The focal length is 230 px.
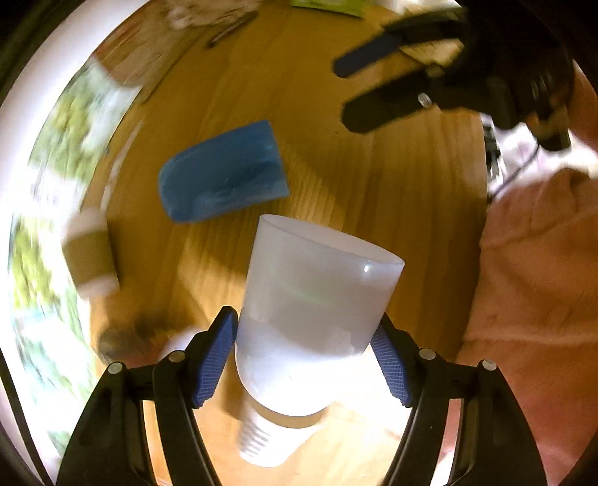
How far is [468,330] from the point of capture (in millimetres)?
223

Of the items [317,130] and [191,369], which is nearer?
[191,369]

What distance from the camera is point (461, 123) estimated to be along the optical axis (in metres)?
0.246

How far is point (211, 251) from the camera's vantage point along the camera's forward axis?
21.6 centimetres

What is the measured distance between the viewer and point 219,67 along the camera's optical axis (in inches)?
8.87

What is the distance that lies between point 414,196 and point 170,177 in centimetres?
24.7

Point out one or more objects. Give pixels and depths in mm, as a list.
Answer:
- wooden table (392,180): 231 mm
- white translucent cup (317,310): 81 mm

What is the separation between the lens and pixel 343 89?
0.234 metres

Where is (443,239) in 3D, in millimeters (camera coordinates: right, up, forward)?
(168, 13, 232)

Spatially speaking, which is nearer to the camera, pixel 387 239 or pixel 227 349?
pixel 227 349

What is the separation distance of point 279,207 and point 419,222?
153 mm

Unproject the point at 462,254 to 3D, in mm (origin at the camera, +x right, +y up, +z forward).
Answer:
(200, -5, 233)

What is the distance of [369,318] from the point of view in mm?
87

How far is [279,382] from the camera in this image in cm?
9.3

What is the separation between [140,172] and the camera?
0.701 ft

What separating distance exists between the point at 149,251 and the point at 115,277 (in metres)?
0.056

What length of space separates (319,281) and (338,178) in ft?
0.570
